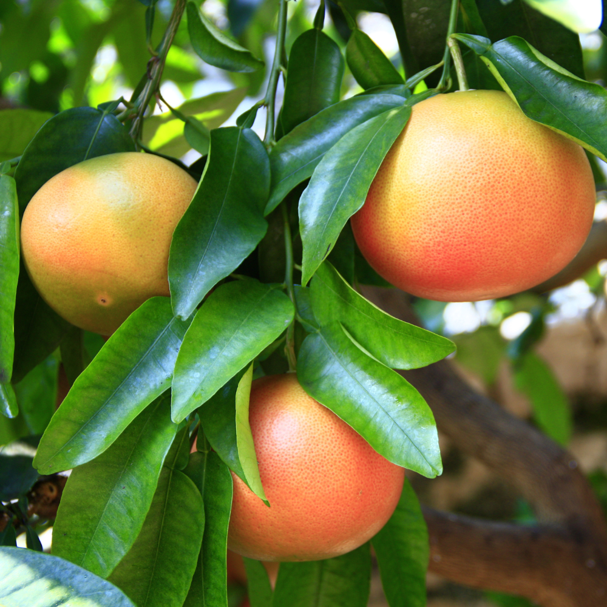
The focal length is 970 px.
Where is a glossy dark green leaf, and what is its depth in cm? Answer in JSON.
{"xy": [220, 218], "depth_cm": 48.3}
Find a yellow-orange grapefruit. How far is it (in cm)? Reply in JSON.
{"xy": [476, 201], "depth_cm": 46.5}
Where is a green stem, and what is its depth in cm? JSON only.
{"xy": [289, 287], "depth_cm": 50.7}
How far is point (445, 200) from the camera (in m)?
0.47
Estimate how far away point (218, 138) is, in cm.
50.3
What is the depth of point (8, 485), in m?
0.59
